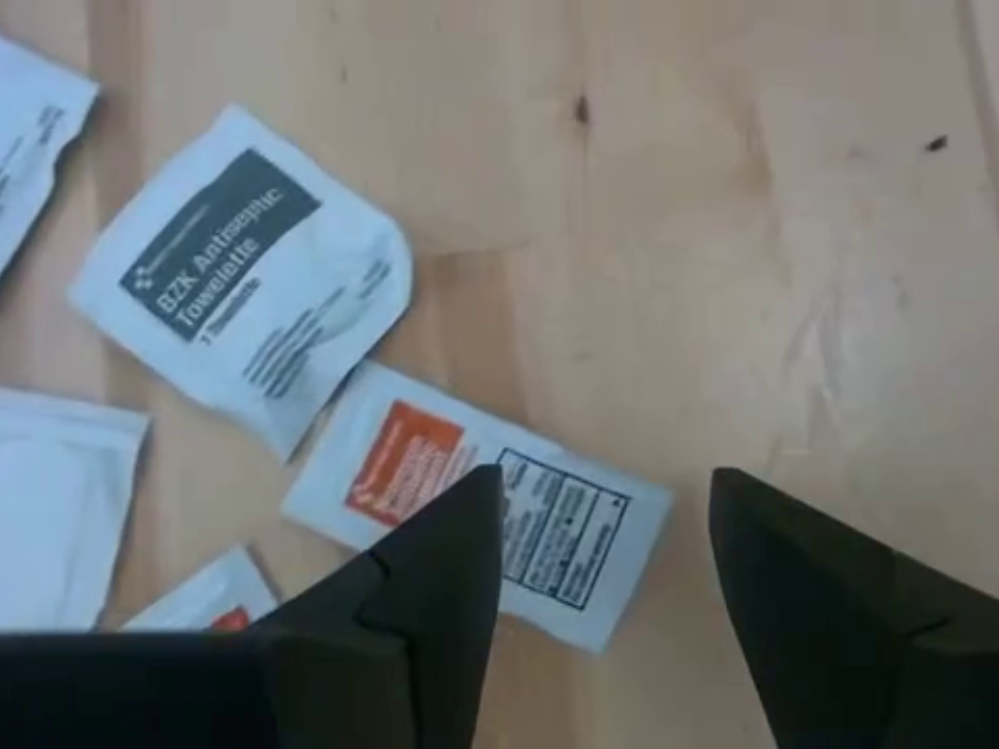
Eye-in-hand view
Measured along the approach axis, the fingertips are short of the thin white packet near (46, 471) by 1.7 cm.
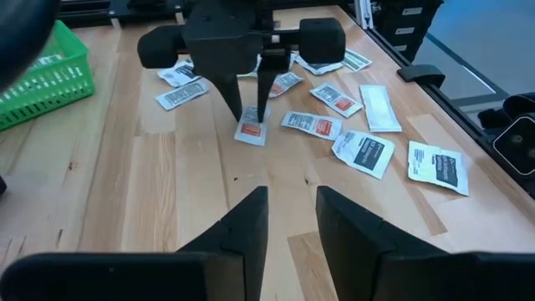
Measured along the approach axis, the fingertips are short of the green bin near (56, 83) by 21.5 cm.
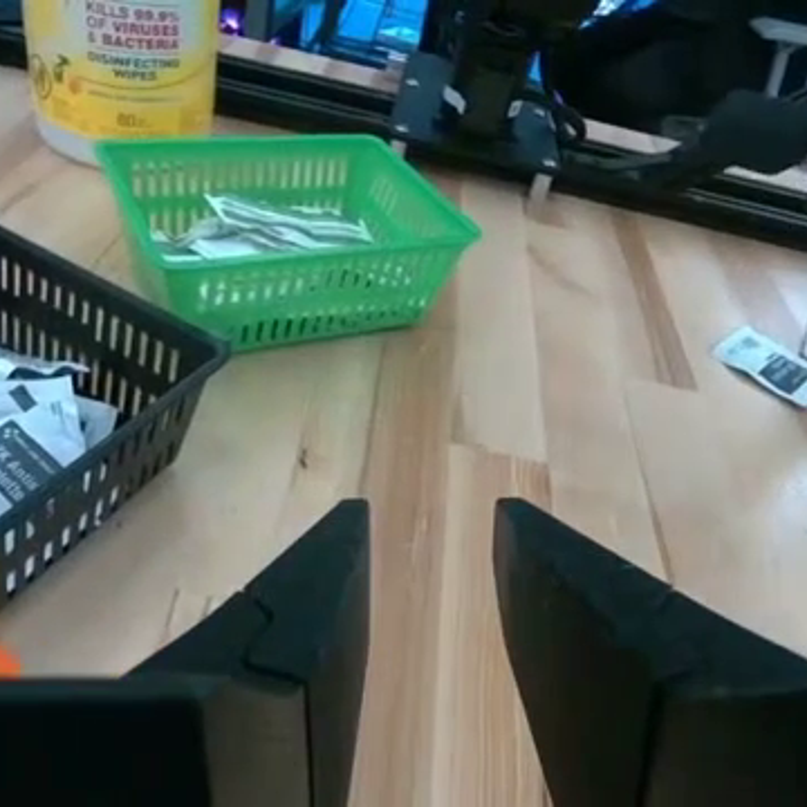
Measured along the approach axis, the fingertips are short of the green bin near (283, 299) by 22.0 cm.
